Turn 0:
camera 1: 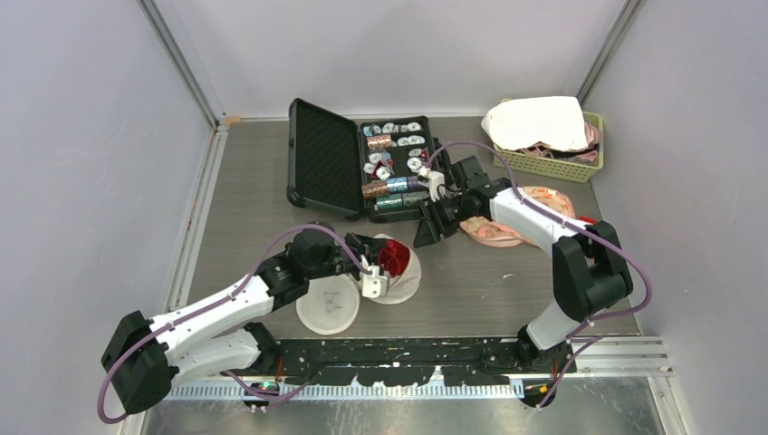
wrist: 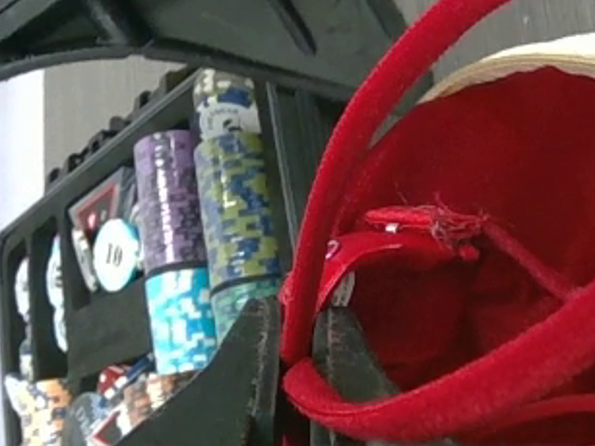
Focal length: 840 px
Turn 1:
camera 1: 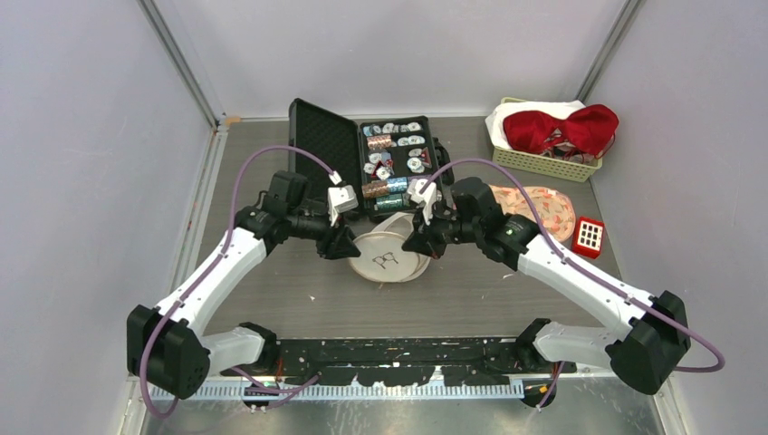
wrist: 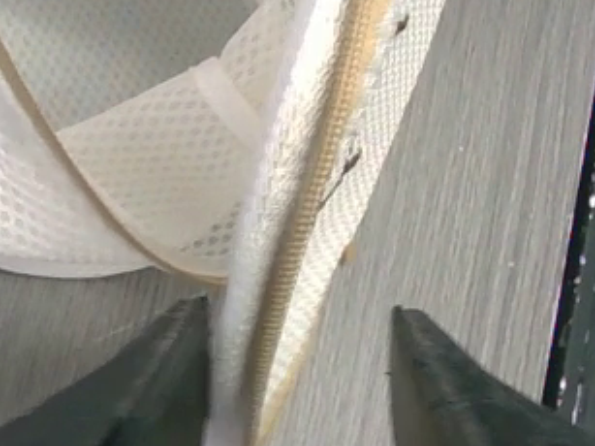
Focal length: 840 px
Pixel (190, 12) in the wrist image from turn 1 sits 33.2 centimeters from the camera.
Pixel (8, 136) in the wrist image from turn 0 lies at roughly 72.6 centimeters from the camera.
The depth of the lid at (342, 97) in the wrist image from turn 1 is 11.8 centimeters.
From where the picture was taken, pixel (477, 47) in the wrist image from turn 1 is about 36.3 centimeters away.
